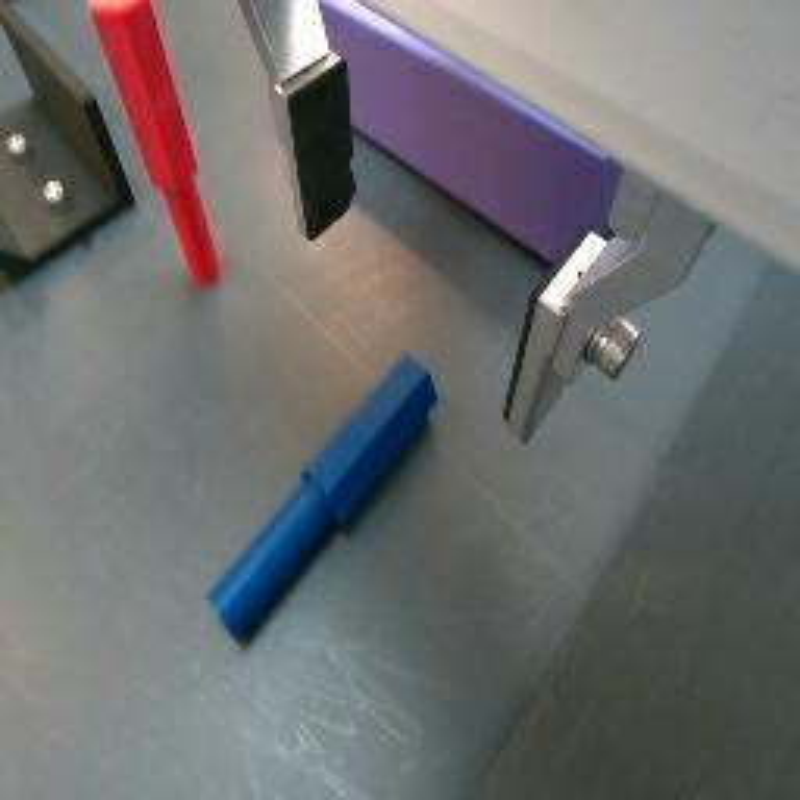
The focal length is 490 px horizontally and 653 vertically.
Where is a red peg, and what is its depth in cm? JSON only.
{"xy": [129, 29], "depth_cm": 16.6}
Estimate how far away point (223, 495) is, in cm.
19.1
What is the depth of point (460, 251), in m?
0.250
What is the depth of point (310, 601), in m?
0.172
